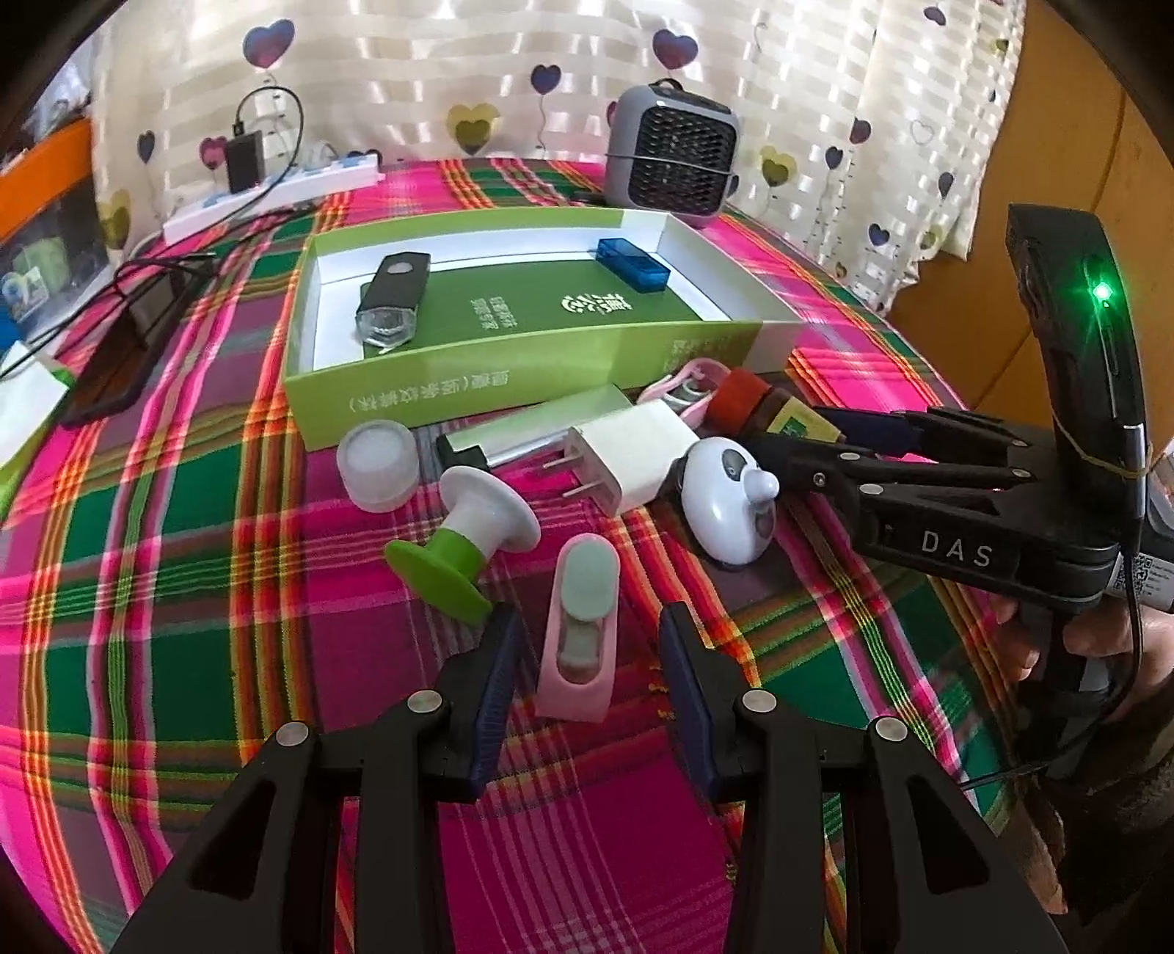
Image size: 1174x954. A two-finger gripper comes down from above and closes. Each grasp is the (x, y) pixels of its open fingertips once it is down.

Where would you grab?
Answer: [[371, 589], [558, 545]]

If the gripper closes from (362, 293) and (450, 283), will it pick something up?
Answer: Yes

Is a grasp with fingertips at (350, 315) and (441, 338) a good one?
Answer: Yes

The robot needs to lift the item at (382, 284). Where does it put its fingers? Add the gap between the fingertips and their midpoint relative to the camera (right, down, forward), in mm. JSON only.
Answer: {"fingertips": [[354, 310], [448, 306]], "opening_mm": 50, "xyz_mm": [-93, -96, 199]}

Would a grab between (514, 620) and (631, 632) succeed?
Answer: Yes

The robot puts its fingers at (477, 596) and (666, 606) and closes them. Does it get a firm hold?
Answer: No

